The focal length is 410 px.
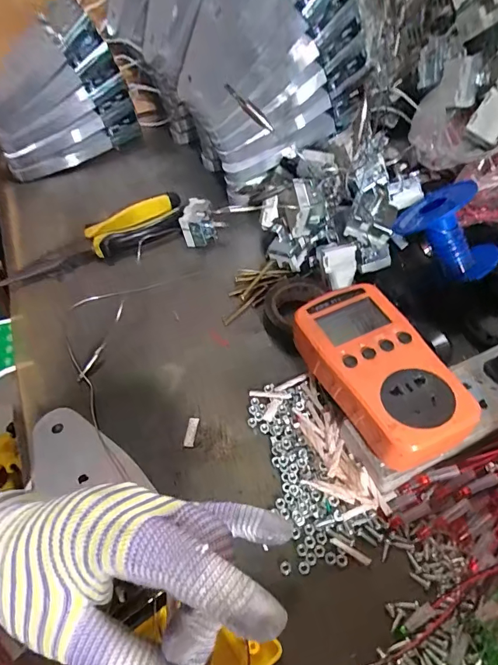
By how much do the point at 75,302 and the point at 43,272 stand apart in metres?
0.052

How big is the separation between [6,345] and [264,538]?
0.967ft

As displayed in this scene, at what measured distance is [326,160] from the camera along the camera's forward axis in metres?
0.388

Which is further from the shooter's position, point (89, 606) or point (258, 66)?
point (258, 66)

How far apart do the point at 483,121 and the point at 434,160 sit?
0.052m

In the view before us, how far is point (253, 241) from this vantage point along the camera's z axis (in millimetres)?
443

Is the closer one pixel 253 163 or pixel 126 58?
pixel 253 163

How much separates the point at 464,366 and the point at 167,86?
0.445 metres

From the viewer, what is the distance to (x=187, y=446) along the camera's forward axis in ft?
0.975

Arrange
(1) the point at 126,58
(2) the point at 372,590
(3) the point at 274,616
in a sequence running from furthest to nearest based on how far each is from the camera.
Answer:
(1) the point at 126,58 → (2) the point at 372,590 → (3) the point at 274,616

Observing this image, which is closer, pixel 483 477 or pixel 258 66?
pixel 483 477

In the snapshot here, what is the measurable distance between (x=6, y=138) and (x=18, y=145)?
0.48 inches

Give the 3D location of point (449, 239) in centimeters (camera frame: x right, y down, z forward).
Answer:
(16.1, -7.0, 34.4)

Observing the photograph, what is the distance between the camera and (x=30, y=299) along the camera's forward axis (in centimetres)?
40.1

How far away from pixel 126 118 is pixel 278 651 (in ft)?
1.858

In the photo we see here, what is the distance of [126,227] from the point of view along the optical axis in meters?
0.441

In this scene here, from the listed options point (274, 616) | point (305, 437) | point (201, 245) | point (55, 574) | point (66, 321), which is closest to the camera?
point (274, 616)

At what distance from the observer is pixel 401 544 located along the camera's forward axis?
0.790 feet

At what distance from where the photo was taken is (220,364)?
34.6cm

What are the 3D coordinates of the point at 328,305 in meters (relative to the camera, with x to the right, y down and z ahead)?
(0.056, -0.015, 0.292)

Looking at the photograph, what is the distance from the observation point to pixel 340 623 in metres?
0.218

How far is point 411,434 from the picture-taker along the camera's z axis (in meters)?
0.222

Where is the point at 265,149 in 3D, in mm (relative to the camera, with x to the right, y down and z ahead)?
(18, -179, 455)
